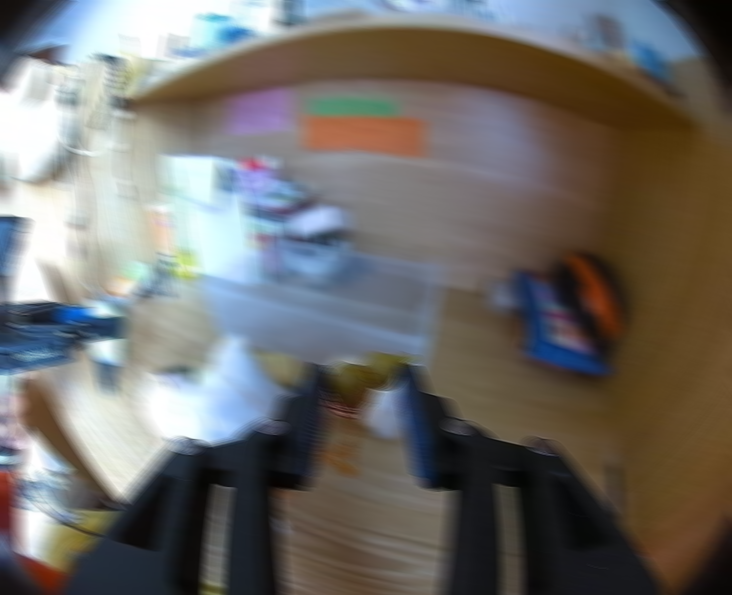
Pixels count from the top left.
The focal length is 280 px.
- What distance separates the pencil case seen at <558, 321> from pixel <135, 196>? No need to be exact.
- 70 cm
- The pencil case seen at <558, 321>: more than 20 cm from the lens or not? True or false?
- true
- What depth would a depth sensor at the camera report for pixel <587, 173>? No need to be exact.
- 31 cm
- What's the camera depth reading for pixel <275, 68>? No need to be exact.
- 28 cm
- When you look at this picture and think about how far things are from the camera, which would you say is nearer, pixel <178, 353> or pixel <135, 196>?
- pixel <178, 353>
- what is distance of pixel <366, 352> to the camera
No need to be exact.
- 27 cm
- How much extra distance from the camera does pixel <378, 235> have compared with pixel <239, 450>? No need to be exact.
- 42 cm
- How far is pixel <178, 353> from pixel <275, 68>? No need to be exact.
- 41 cm
